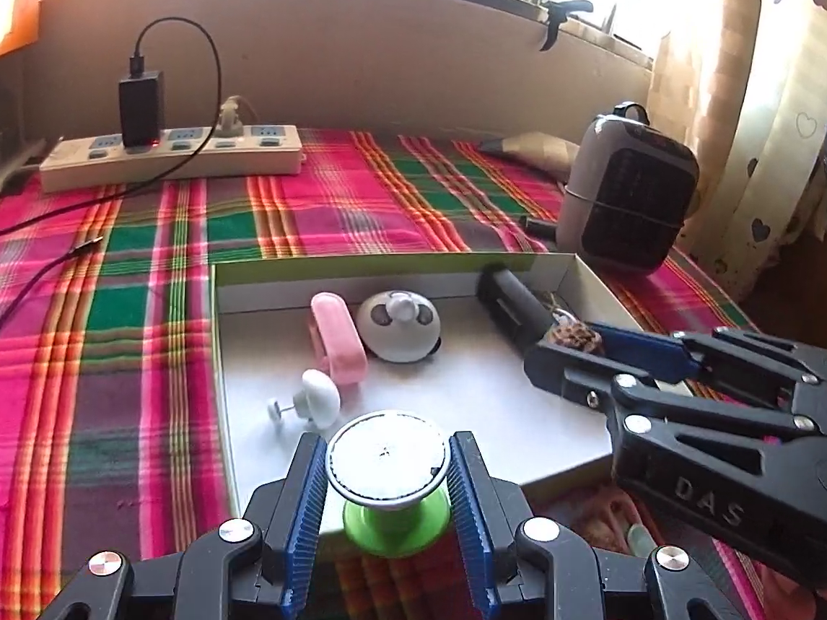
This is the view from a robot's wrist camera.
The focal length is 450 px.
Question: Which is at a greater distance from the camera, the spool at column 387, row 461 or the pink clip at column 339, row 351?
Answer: the pink clip

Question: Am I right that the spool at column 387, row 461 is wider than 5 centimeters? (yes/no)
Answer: no

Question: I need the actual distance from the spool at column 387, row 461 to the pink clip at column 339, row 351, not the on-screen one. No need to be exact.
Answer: 10 centimeters

